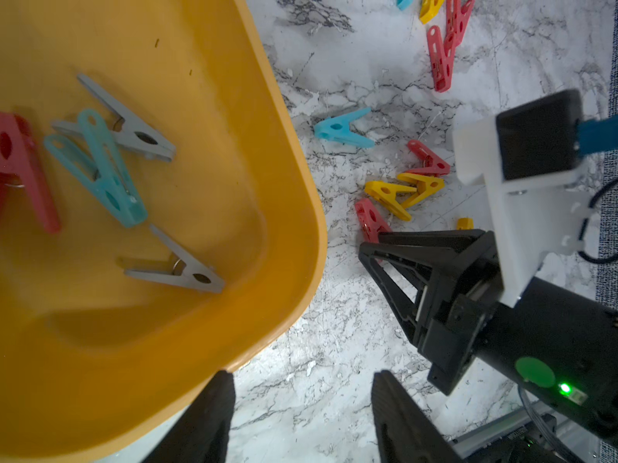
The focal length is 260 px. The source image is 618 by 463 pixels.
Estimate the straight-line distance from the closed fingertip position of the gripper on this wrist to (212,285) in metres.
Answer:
0.09

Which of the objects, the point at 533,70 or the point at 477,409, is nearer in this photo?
the point at 477,409

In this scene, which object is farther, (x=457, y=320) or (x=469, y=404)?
(x=469, y=404)

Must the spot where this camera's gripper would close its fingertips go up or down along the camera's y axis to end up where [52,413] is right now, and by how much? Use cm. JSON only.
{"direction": "down", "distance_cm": 1.9}

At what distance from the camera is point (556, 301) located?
134 mm

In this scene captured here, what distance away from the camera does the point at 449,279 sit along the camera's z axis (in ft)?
0.48

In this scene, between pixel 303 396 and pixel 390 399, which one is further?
pixel 303 396

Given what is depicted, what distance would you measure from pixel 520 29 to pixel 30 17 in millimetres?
468

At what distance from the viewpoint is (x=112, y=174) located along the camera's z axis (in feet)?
0.42

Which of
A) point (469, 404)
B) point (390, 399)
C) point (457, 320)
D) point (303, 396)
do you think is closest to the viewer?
point (390, 399)

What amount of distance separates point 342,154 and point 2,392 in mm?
225

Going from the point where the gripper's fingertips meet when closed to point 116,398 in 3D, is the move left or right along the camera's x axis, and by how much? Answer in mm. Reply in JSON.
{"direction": "left", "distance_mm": 85}

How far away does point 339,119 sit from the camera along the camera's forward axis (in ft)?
0.66

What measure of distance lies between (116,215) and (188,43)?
0.11m

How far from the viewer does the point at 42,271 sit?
128 millimetres

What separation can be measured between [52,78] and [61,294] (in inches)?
4.15

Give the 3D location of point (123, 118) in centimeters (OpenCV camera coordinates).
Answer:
(-10.1, -5.7, 13.6)

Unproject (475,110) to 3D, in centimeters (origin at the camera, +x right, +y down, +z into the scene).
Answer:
(18.3, -12.6, 29.7)

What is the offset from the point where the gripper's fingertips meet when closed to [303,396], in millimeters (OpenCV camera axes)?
(0, 72, 112)

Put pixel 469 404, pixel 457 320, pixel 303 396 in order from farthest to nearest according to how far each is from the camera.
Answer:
pixel 469 404
pixel 303 396
pixel 457 320

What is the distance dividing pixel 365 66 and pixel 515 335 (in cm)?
21.0

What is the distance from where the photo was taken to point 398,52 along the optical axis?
0.24 m

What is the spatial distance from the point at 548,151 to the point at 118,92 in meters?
0.21

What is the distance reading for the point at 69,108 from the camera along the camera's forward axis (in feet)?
0.43

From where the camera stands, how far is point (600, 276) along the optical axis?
479 millimetres

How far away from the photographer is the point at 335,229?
0.22 metres

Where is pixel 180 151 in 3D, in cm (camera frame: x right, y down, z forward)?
(-8.0, -4.6, 15.7)
